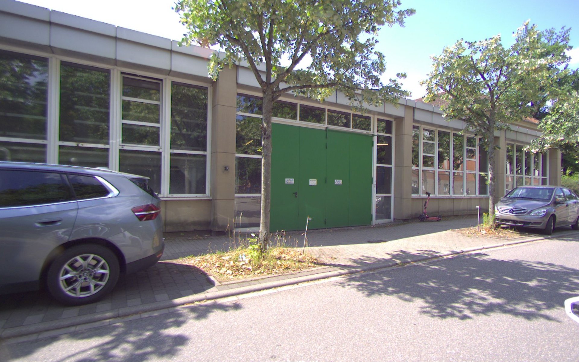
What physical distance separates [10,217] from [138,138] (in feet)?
16.7

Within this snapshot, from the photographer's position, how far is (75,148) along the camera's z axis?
23.6ft

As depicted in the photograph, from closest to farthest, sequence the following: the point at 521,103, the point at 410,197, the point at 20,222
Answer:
the point at 20,222 < the point at 521,103 < the point at 410,197

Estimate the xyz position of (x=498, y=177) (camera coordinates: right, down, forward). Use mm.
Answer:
(11261, -275, 16129)

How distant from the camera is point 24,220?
329 centimetres

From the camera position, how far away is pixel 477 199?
15.7m

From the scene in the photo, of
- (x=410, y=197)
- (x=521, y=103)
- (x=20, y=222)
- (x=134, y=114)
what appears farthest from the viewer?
(x=410, y=197)

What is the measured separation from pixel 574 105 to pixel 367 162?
10.9m

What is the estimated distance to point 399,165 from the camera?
1205cm

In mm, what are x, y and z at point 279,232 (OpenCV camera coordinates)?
(-383, 1428, 8955)

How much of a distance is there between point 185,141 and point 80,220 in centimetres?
508

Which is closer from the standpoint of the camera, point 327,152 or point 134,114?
point 134,114

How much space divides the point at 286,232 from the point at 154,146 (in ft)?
14.6

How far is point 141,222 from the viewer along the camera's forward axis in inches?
159

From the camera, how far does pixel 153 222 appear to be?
4.15m

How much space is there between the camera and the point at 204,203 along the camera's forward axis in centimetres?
827

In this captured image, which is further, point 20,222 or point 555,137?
point 555,137

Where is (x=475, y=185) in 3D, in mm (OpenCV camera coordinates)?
(9713, 89, 15720)

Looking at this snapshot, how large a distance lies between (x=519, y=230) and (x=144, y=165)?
11.9 m

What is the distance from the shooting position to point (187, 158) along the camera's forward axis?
8648 mm

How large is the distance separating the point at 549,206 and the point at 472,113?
4.09 metres

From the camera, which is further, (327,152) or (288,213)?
(327,152)

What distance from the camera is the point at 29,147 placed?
22.2ft
